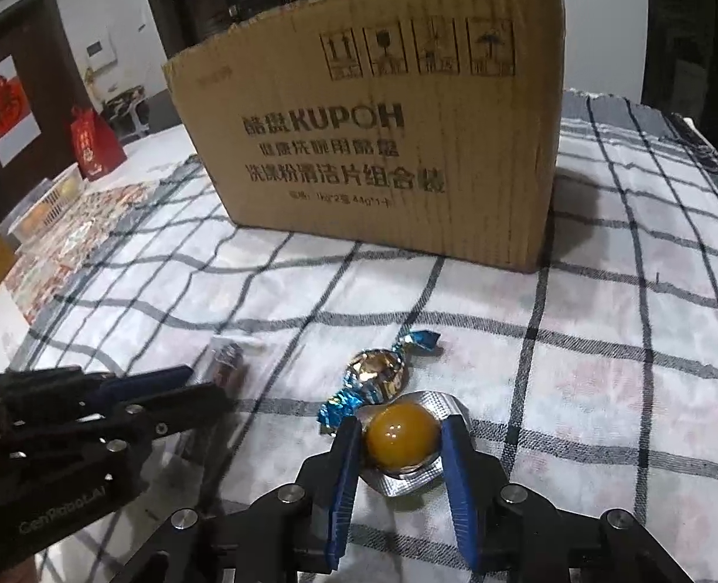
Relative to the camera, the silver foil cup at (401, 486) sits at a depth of 4.4 inches.
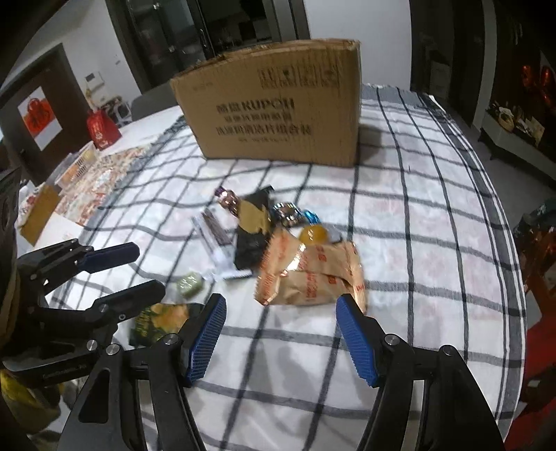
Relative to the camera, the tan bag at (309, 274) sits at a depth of 5.7 inches.
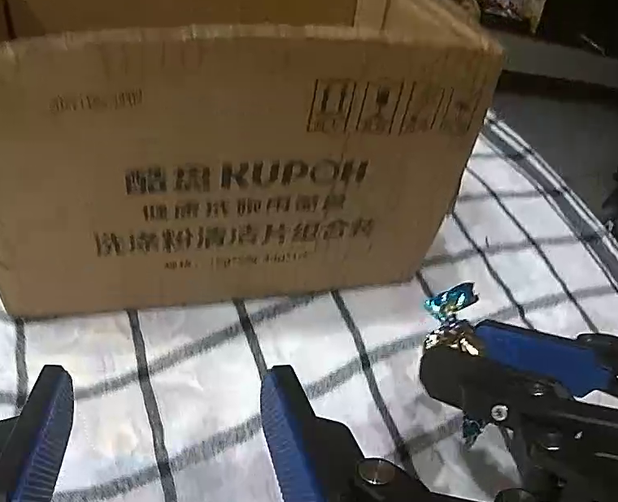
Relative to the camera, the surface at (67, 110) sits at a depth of 6.0 inches.
